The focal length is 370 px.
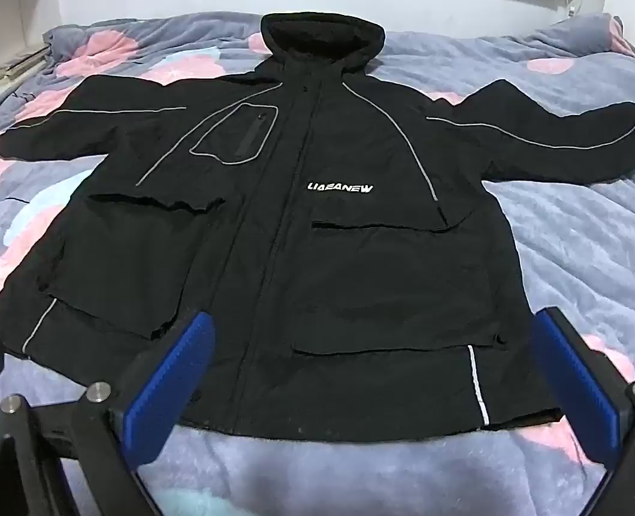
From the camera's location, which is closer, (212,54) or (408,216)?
(408,216)

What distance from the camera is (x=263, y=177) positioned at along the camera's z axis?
1.407 ft

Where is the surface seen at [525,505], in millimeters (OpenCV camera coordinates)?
(131, 179, 181)

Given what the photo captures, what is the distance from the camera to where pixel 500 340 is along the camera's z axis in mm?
267

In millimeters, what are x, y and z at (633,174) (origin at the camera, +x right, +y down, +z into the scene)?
(527, -124, 435)

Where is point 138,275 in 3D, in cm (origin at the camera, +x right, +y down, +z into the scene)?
(-16.8, 2.1, 31.5)

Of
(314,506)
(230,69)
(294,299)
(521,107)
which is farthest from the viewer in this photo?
(230,69)

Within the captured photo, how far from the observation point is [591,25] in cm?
61.6

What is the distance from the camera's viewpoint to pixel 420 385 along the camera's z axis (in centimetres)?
24.9

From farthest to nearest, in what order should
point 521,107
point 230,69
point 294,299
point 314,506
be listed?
point 230,69 → point 521,107 → point 294,299 → point 314,506

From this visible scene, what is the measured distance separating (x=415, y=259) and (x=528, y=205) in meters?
0.204

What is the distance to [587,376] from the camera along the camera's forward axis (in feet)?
0.219

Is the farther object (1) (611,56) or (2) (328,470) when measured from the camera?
(1) (611,56)

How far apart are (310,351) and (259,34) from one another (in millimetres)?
885

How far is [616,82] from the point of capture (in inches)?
20.07

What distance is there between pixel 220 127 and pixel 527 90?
0.618 m

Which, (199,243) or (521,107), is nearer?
(199,243)

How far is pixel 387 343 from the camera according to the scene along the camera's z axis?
0.276m

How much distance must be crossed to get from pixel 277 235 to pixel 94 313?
195 millimetres

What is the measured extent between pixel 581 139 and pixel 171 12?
44.66 inches

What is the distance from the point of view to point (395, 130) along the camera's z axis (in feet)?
1.624

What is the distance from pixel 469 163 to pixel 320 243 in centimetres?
23.2

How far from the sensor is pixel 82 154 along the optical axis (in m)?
0.488
